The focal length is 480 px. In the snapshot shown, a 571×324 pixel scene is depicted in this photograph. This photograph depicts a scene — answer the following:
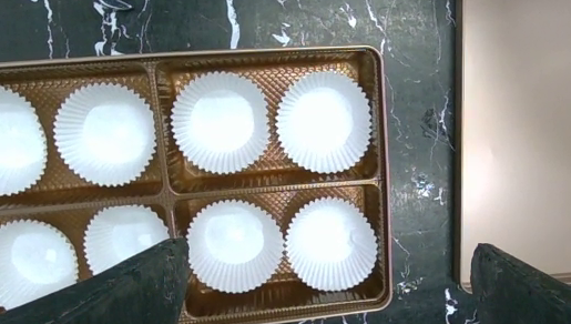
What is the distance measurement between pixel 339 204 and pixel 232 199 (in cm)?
8.3

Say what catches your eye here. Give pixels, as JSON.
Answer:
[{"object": "brown tray", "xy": [141, 53]}]

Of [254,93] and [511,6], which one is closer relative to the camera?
[254,93]

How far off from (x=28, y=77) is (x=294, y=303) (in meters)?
0.25

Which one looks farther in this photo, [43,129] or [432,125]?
[432,125]

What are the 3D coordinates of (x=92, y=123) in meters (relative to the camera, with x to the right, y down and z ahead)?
(-0.137, -0.027, 0.362)

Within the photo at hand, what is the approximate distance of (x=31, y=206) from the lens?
14.26 inches

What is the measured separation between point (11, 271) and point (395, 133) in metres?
0.32

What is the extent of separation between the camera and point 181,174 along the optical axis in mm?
371

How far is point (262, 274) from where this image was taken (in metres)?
0.38

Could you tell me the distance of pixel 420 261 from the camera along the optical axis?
0.41 metres

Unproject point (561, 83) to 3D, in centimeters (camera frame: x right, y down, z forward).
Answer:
(23.9, -6.8, 39.5)

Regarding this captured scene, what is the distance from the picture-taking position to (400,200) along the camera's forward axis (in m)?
0.41

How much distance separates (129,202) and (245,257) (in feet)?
0.31

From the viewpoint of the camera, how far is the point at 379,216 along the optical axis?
361mm

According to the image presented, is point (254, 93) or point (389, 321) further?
point (389, 321)

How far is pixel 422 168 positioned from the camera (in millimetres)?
403

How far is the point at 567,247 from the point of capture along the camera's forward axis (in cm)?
41.6
